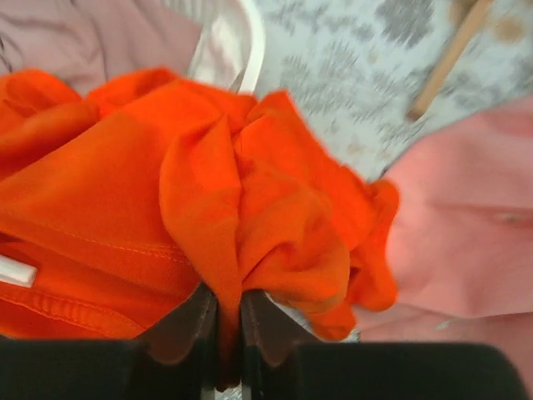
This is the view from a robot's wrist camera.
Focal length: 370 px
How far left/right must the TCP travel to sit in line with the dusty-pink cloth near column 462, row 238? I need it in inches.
Right 8.0 inches.
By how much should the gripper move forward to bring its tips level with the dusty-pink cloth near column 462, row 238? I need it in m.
0.122 metres.
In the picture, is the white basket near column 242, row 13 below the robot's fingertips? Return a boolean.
False.
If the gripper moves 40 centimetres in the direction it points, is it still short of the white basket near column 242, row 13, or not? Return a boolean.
False
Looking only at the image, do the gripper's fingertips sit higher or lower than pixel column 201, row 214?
Lower.
